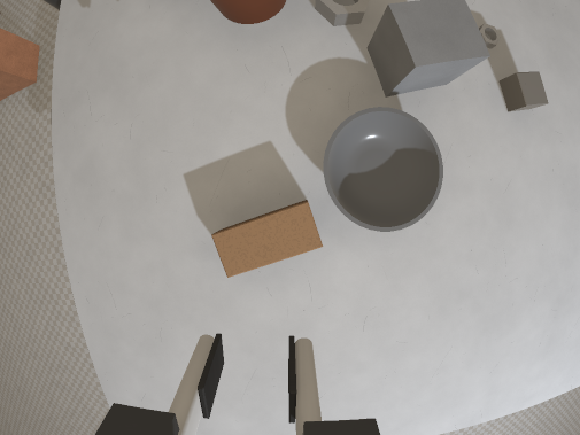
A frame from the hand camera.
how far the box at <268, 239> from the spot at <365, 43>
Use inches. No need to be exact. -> about 7in
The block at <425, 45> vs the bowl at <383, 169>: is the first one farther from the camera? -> no
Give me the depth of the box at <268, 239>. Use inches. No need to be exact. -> about 8in
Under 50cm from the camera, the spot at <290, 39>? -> yes
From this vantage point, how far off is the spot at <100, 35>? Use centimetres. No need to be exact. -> about 23cm
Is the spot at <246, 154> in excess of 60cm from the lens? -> no
